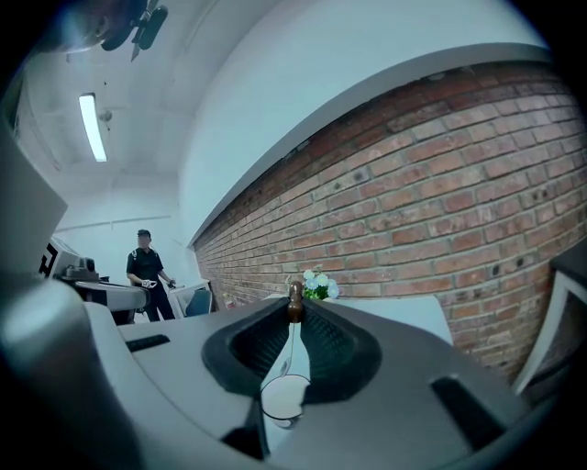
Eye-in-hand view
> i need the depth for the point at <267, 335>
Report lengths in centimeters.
6.9 cm.
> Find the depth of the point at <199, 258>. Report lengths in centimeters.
219.8 cm.
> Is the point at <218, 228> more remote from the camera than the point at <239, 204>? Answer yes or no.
Yes.
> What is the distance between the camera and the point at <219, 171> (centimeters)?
83.2 cm.
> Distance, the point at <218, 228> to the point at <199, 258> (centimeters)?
140.8 cm.
